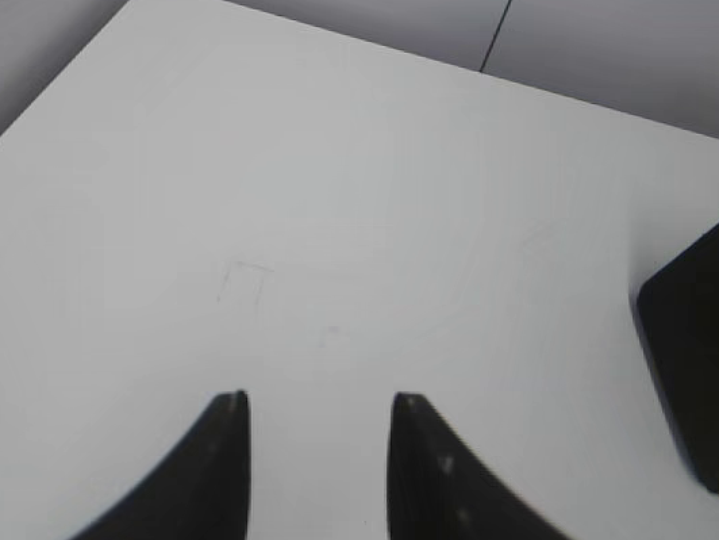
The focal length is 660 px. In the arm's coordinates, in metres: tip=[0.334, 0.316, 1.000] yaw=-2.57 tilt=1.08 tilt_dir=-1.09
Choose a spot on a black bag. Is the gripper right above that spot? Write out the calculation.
Black bag: pixel (698, 366)
Where the gripper would land: below the picture
Gap right in the picture ≈ 0.257 m
Gap up in the picture ≈ 0.161 m
Picture right, in the arm's axes = (cos(yaw), sin(yaw)) = (cos(-2.57), sin(-2.57)) = (-0.841, -0.541)
Picture up, in the arm's axes = (-sin(yaw), cos(yaw)) = (0.541, -0.841)
Move = gap right × picture right + gap up × picture up = 0.257 × (-0.841, -0.541) + 0.161 × (0.541, -0.841) = (-0.129, -0.274) m
Target = tip + move = (0.334, 0.316) + (-0.129, -0.274) = (0.205, 0.042) m
Distance to move = √((-0.129)² + (-0.274)²) = 0.303 m
Lined up (within 0.02 m)? 0.303 ≥ 0.02, so no
